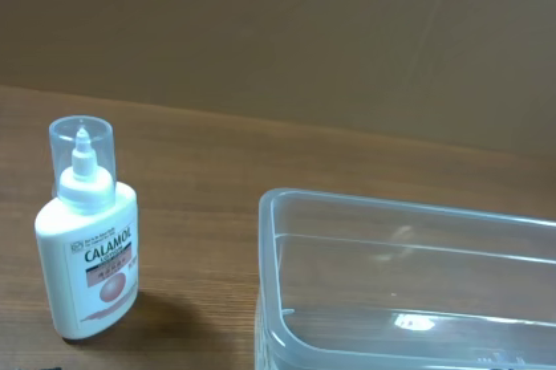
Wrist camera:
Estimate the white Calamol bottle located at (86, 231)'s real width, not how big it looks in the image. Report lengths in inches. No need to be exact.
For the white Calamol bottle located at (86, 231), the width is 2 inches.
